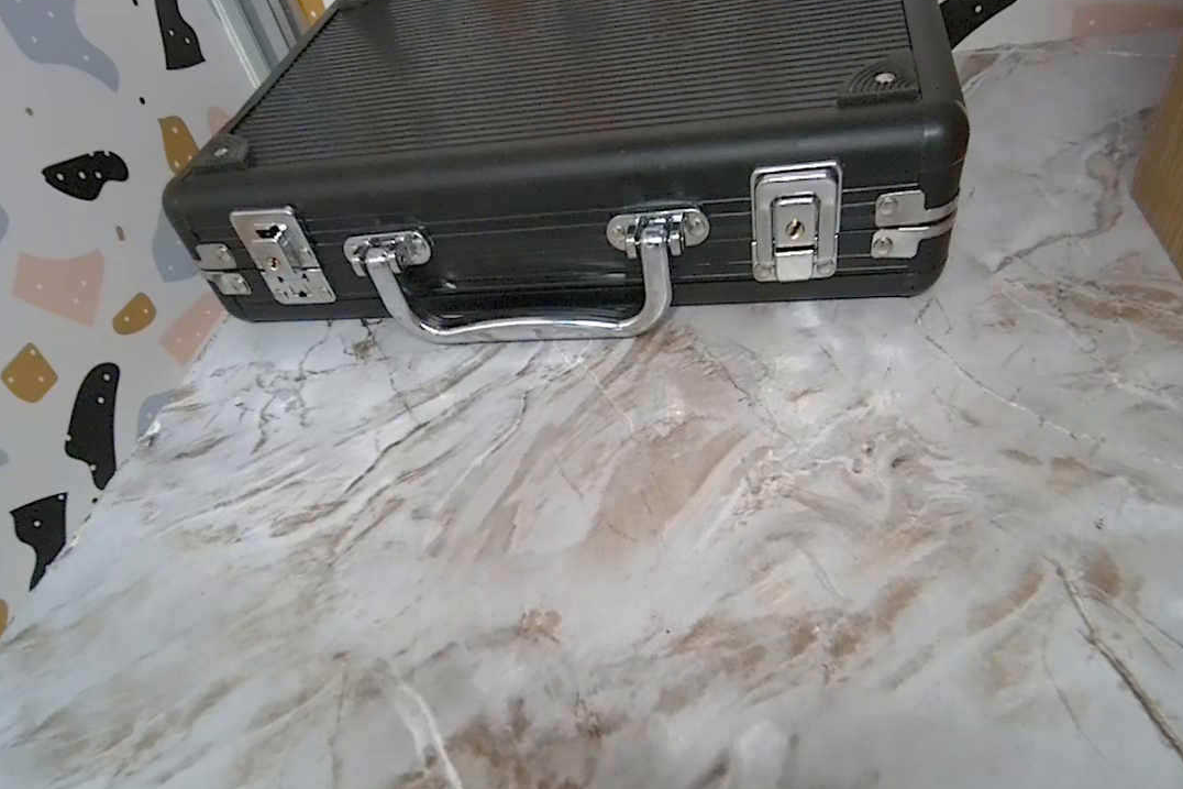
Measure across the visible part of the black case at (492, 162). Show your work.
True span: about 29.6 cm
Edge pixels: (168, 216), (958, 85)
Apparent span = sqrt((958 - 168)^2 + (216 - 85)^2) = 801 px
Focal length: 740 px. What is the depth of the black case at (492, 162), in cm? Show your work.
Depth = focal length * true span / apparent span = 740 * 29.6 / 801 = 27.3 cm
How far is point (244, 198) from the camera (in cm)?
28.9
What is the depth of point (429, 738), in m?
0.20
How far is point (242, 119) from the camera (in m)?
0.33
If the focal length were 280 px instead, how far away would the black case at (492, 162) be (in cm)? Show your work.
Depth = focal length * true span / apparent span = 280 * 29.6 / 801 = 10.3 cm
